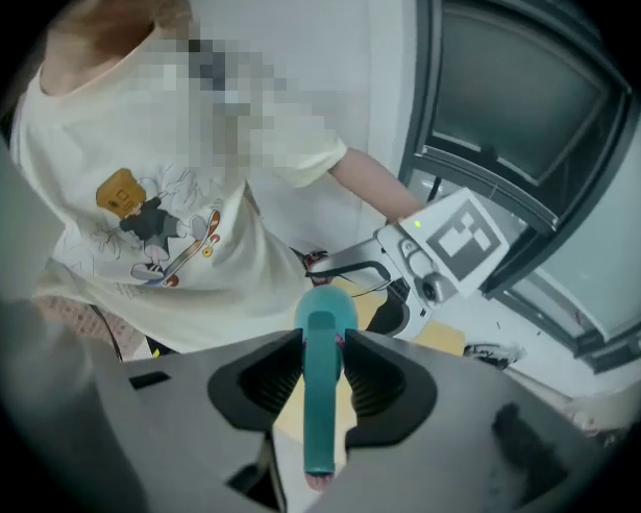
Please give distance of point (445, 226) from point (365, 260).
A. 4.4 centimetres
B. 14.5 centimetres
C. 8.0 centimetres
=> C
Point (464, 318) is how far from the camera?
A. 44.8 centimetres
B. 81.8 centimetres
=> B
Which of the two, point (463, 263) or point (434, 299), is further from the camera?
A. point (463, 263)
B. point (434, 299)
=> B
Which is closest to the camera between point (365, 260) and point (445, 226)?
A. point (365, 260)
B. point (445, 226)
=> B
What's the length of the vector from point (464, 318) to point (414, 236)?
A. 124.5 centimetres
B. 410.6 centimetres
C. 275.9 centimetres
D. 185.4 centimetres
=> A
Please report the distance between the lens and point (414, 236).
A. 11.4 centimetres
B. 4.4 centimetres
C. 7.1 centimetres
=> A
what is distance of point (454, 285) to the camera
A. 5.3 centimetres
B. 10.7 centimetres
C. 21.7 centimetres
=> B
